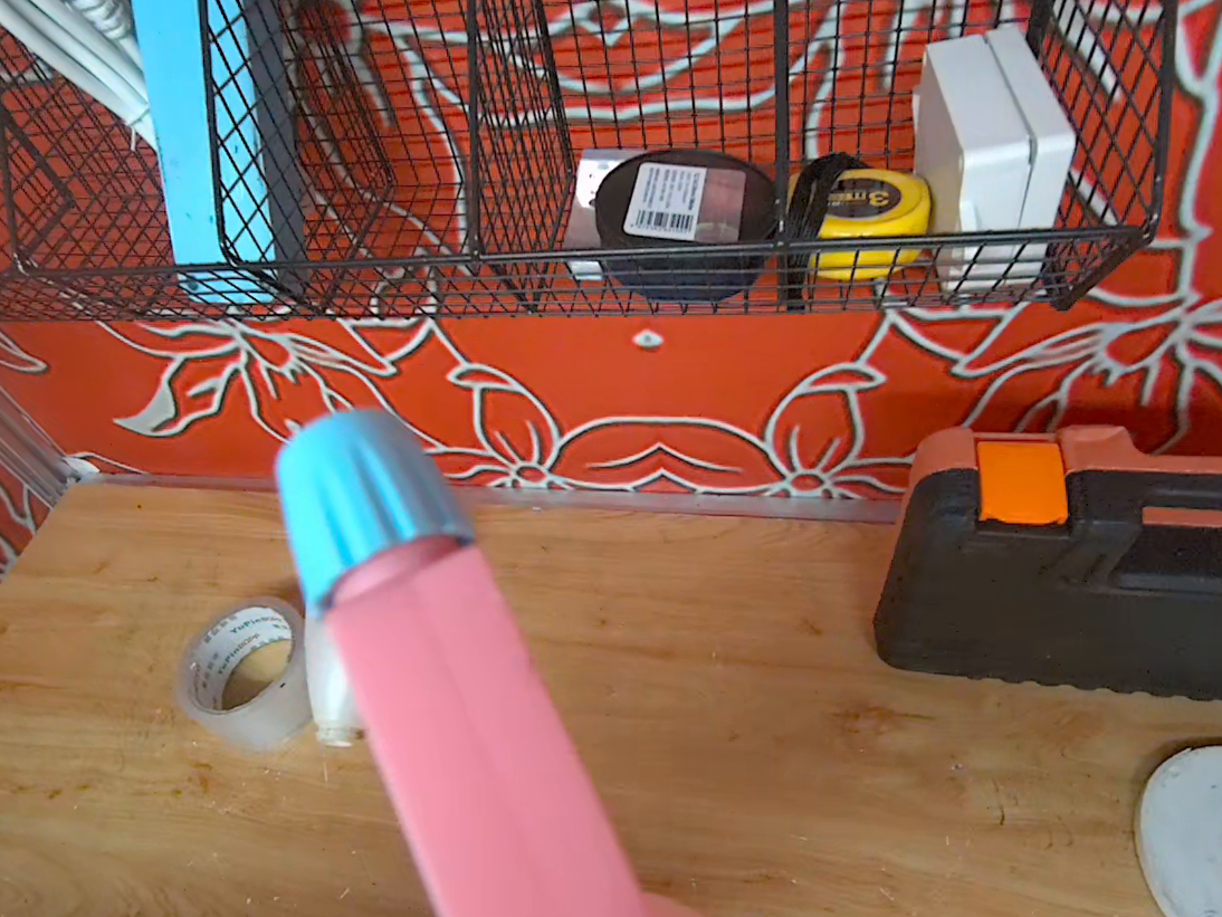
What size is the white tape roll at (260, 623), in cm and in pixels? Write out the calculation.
Physical size ≈ 9.9 cm
Edge pixels: (236, 608), (247, 751)
Apparent size = √((247 − 236)² + (751 − 608)²) = 143 px
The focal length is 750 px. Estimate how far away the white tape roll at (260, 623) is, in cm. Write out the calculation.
Distance = focal length × physical size ÷ apparent size = 750 × 9.9 ÷ 143 = 51.9 cm
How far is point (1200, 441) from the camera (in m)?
0.505
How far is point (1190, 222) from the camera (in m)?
0.404
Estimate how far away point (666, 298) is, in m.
0.319
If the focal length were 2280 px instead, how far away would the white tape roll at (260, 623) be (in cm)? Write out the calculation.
Distance = focal length × physical size ÷ apparent size = 2280 × 9.9 ÷ 143 = 157.8 cm
